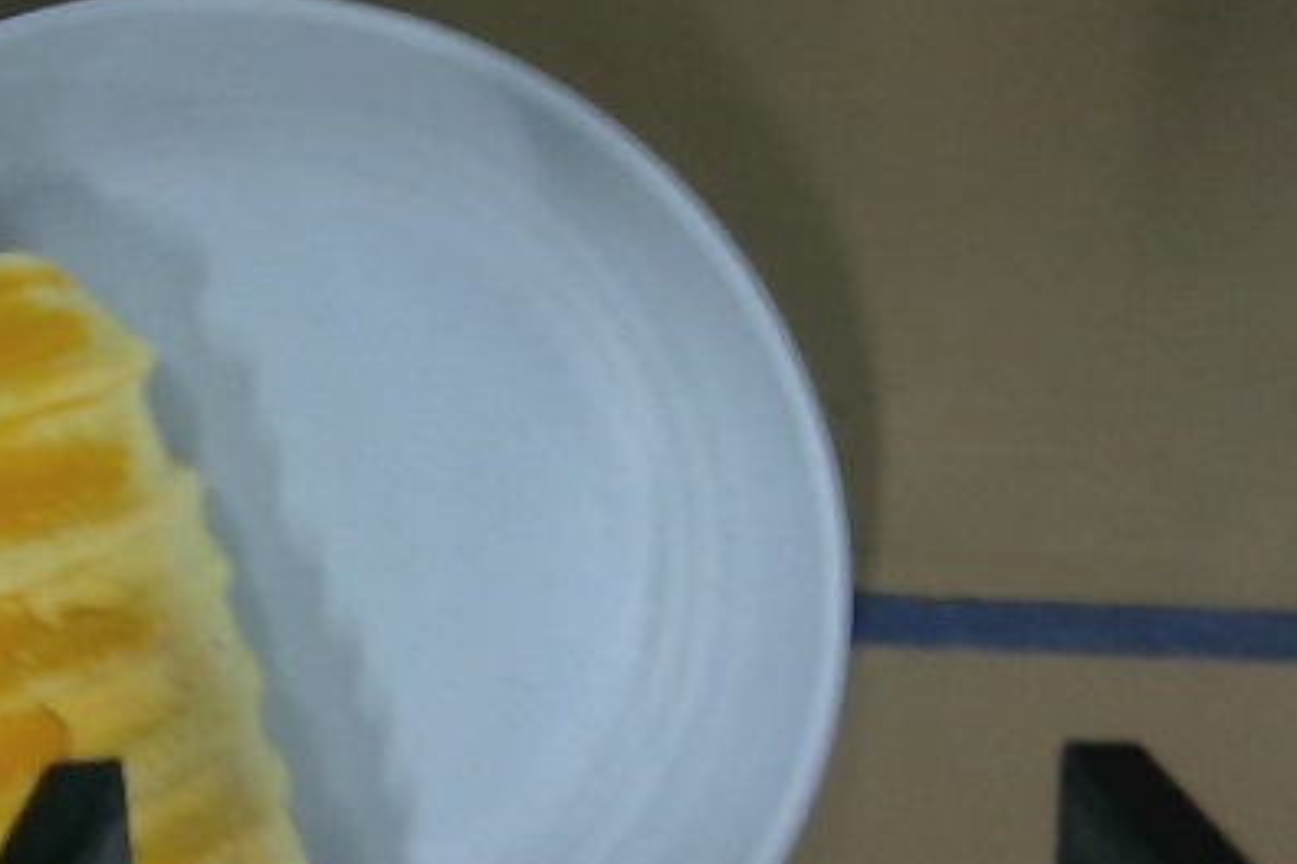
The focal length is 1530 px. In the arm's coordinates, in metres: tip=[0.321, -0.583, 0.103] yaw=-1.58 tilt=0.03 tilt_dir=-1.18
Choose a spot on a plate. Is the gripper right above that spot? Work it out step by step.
Plate: pixel (481, 386)
Where the gripper would land: (520, 503)
Offset right in the image ≈ -0.007 m
Offset up in the image ≈ 0.022 m
Image right, in the arm's axes = (cos(yaw), sin(yaw)) = (cos(-1.58), sin(-1.58)) = (-0.009, -1.000)
Image up, in the arm's axes = (-sin(yaw), cos(yaw)) = (1.000, -0.009)
Move = offset right × image right + offset up × image up = -0.007 × (-0.009, -1.000) + 0.022 × (1.000, -0.009) = (0.022, 0.007) m
Goal = tip + move = (0.321, -0.583) + (0.022, 0.007) = (0.343, -0.576) m
Distance to move = √(0.022² + 0.007²) = 0.023 m
Lined up (within 0.02 m)? 0.023 ≥ 0.02, so no
